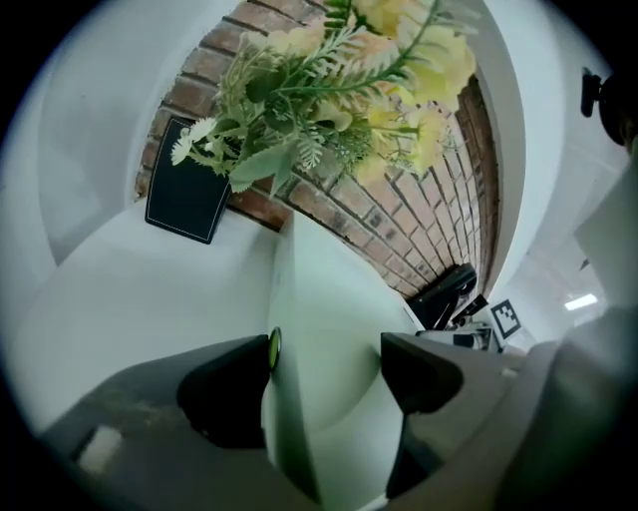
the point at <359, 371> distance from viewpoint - 7.1 cm.
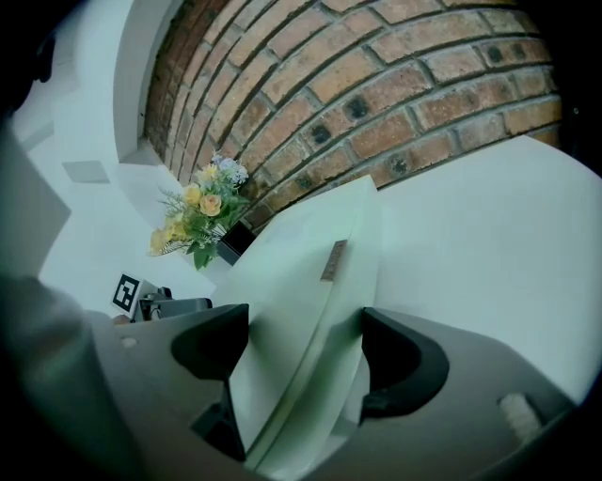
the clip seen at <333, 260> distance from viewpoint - 9.2 cm.
